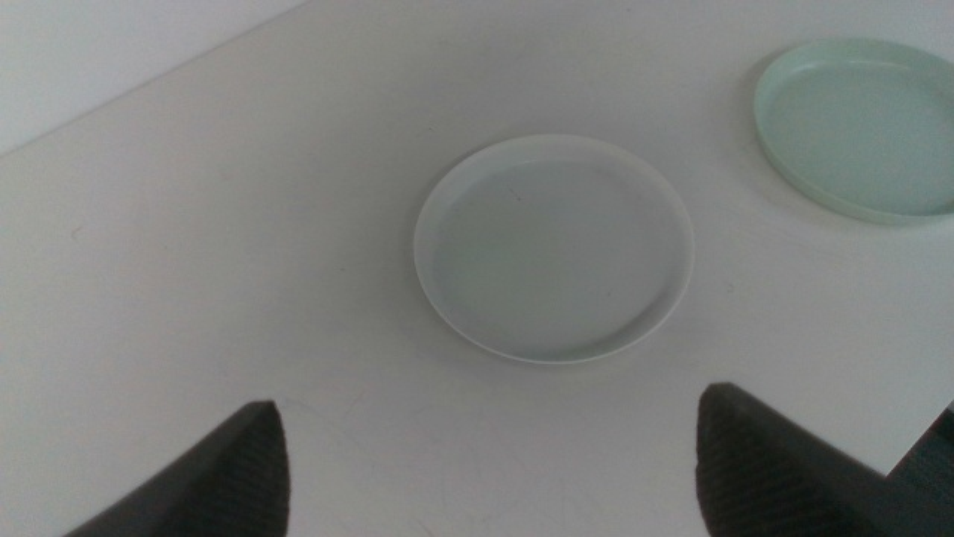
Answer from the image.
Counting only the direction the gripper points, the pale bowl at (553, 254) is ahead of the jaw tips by 33.8 cm.
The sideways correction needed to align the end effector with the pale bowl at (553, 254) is 5.0 cm to the right.
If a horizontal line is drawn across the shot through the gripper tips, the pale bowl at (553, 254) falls above it.
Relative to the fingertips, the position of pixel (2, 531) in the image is lower.
